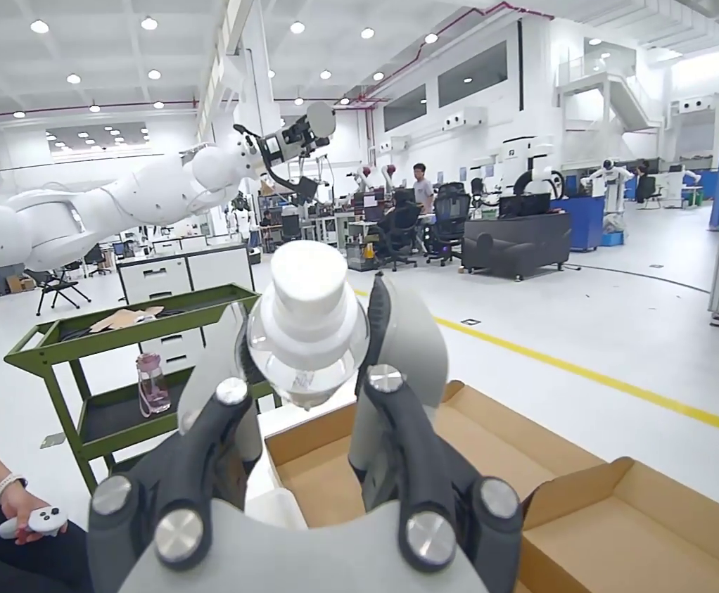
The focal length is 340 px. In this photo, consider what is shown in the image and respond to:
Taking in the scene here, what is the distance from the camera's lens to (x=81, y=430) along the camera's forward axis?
91.0 centimetres

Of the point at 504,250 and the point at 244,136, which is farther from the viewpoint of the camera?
the point at 504,250

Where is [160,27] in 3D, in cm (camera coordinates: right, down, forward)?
(-265.1, -363.6, 412.8)

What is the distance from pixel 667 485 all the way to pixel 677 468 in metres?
1.149

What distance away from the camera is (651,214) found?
5.560 metres

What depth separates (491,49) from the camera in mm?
5535

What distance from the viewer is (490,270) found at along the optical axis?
378.3cm

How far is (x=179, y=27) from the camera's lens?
4.232m

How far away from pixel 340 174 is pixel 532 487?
6371 mm

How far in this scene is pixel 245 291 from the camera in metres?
1.186

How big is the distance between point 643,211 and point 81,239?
741.2 cm

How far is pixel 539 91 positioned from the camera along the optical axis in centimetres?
502.2

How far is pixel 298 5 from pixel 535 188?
3.666 metres

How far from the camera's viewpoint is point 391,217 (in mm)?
4591

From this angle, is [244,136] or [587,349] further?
[587,349]

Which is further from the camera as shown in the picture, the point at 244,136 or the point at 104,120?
the point at 104,120

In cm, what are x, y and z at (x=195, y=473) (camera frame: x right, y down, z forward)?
(-3.4, 3.6, 6.4)
